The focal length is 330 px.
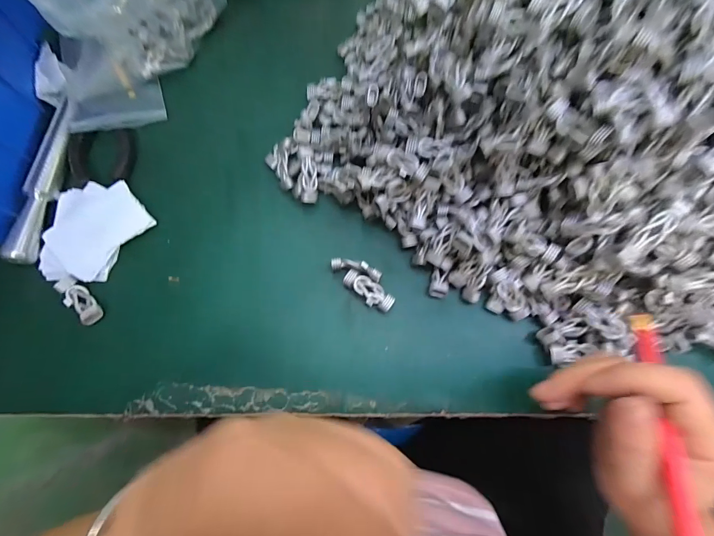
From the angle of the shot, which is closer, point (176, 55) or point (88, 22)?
point (88, 22)

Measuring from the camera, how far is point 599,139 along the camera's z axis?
209 mm

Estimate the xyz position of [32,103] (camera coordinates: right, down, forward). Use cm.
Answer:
(-29.7, -15.1, 30.4)

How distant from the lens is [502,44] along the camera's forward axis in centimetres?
25.3

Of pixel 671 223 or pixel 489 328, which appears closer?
pixel 671 223

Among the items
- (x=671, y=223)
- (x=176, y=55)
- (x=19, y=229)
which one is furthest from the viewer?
(x=176, y=55)

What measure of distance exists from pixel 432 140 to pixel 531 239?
0.11 meters

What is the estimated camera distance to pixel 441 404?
0.862 ft

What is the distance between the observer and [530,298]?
273 millimetres

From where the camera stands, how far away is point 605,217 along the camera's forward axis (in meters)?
0.23

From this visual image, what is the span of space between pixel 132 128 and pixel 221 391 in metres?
0.26

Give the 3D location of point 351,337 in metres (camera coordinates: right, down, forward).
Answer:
(-0.004, 0.058, 0.276)

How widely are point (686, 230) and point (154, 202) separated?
41.2 centimetres

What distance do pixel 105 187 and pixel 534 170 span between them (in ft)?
1.20

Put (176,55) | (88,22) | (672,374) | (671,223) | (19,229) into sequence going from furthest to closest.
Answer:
(176,55), (19,229), (88,22), (671,223), (672,374)

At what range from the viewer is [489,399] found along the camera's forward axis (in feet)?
0.86

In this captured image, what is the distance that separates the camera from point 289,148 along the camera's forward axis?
302mm

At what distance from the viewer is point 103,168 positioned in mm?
301

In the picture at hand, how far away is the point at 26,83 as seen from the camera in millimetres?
299

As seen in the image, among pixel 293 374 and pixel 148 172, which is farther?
pixel 148 172

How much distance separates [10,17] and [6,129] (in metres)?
0.10

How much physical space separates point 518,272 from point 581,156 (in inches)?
3.65

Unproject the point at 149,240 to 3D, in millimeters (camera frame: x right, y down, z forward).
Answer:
(-183, -24, 293)
